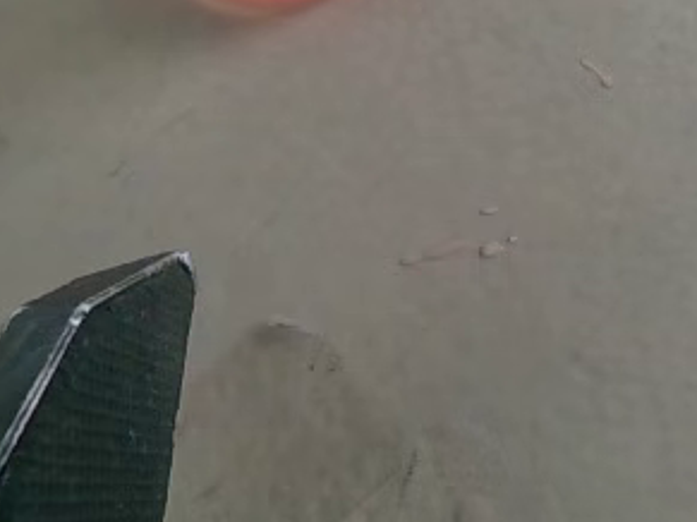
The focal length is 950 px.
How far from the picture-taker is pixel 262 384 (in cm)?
21.0

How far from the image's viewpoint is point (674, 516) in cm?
17.5

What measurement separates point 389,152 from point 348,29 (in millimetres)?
44

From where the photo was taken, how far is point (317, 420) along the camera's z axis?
203 mm

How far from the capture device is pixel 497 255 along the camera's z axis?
0.21 m

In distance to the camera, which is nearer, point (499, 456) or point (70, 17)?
point (499, 456)

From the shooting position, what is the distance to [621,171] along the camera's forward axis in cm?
21.5

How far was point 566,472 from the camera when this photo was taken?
18.5 cm

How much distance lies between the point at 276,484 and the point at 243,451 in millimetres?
11

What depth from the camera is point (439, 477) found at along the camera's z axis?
0.19 metres

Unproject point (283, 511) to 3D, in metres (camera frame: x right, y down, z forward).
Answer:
(-0.013, 0.051, 0.195)

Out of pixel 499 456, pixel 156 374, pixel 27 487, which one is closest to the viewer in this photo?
pixel 27 487

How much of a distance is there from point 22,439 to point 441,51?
19.6cm

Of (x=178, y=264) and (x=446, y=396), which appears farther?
(x=446, y=396)

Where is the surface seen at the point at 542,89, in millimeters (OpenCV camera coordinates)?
(48, -43, 232)

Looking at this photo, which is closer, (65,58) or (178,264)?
(178,264)

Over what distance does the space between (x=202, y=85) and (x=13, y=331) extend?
188 millimetres

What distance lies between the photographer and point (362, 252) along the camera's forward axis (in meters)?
0.22

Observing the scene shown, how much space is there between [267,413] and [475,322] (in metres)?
0.05

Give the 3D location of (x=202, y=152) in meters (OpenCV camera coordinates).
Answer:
(-0.038, -0.029, 0.247)

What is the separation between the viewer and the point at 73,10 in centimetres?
28.5

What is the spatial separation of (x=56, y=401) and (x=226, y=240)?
0.525 ft

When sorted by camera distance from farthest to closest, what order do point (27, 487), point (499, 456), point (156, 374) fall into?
point (499, 456)
point (156, 374)
point (27, 487)
